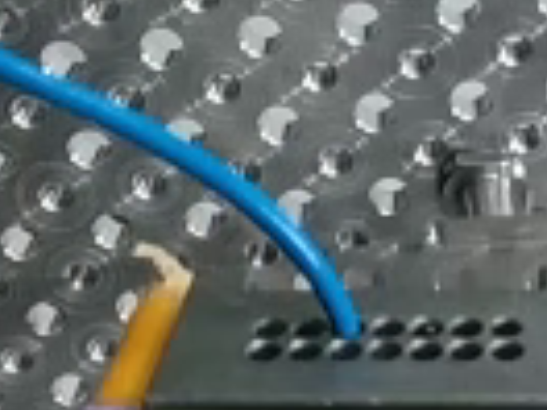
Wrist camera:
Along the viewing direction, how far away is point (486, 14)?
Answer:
24.3 centimetres
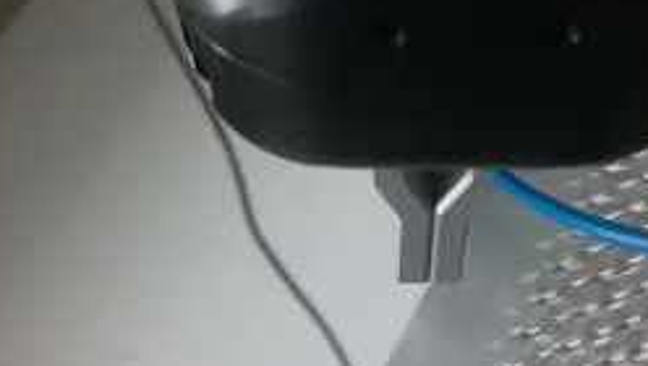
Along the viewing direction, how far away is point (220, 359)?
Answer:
131.9 centimetres
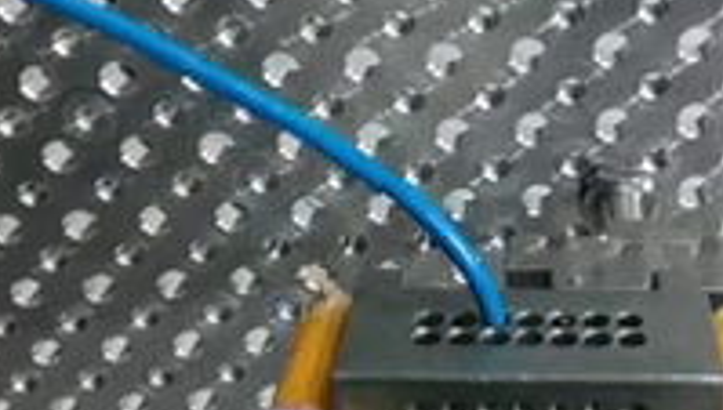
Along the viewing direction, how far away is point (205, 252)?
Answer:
30.4 centimetres
